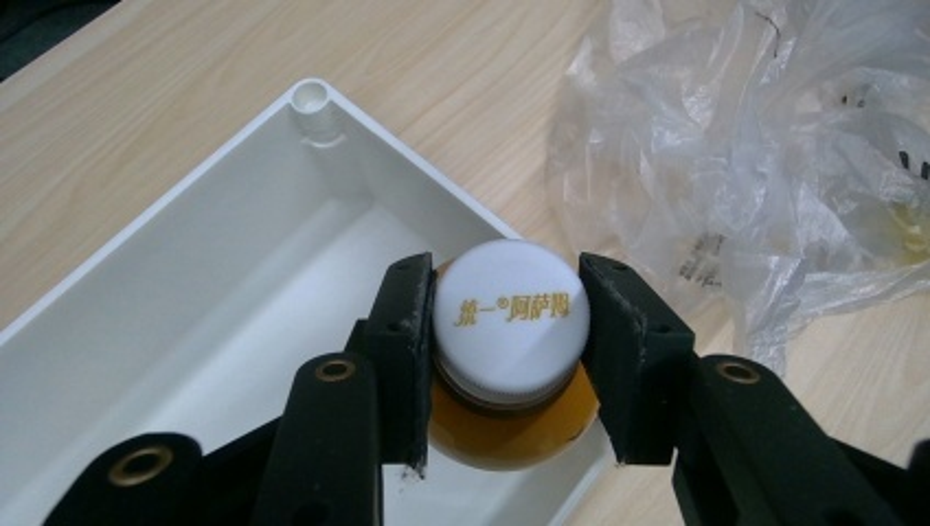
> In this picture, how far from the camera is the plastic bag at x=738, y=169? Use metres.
0.21 metres
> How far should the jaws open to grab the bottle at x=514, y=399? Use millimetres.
25 millimetres
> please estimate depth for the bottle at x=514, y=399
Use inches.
3 inches
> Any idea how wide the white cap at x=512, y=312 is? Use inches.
1 inch
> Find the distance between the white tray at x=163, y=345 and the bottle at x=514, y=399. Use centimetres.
23 centimetres
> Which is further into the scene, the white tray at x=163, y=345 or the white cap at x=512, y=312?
The white tray
